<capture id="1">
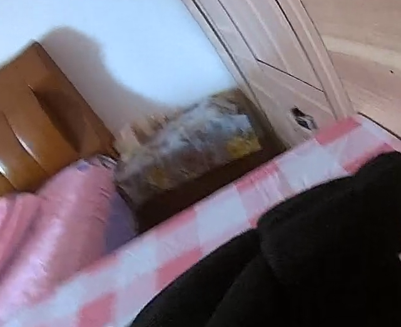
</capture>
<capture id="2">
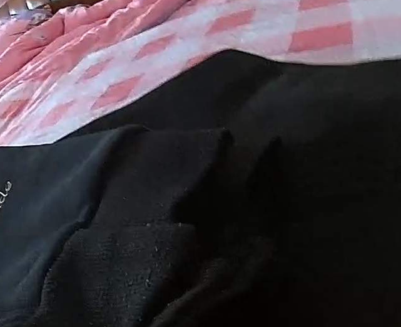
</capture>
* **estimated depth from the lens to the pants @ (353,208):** 0.14 m
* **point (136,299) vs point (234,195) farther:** Point (234,195)
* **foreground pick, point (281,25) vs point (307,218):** Point (307,218)
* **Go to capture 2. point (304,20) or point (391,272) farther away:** Point (304,20)
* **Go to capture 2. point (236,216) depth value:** 0.15 m
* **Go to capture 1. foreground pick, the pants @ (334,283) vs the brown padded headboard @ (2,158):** The pants
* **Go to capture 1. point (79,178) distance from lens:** 1.35 m
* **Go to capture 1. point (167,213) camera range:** 1.41 m
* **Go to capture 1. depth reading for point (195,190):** 1.39 m
